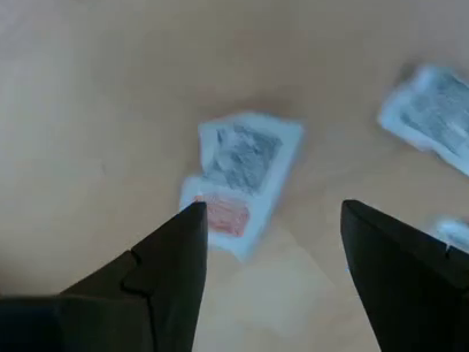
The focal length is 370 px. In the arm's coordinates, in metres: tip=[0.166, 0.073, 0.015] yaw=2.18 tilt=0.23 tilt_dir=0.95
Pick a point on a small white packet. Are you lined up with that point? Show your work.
Small white packet: at (455, 116)
Going straight down, the gripper lands at: (263, 175)
Offset right in the picture: about 0.061 m
Offset up in the picture: about 0.020 m
Picture right, in the arm's axes = (cos(yaw), sin(yaw)) = (cos(2.18), sin(2.18)) = (-0.572, 0.820)
Picture up, in the arm's axes = (-sin(yaw), cos(yaw)) = (-0.820, -0.572)
Move = offset right * picture right + offset up * picture up = 0.061 * (-0.572, 0.820) + 0.020 * (-0.820, -0.572) = (-0.051, 0.039) m
Target = tip + move = (0.166, 0.073) + (-0.051, 0.039) = (0.115, 0.112) m
Distance to move = sqrt((-0.051)^2 + 0.039^2) = 0.064 m
Lined up (within 0.02 m)? 0.064 >= 0.02, so no
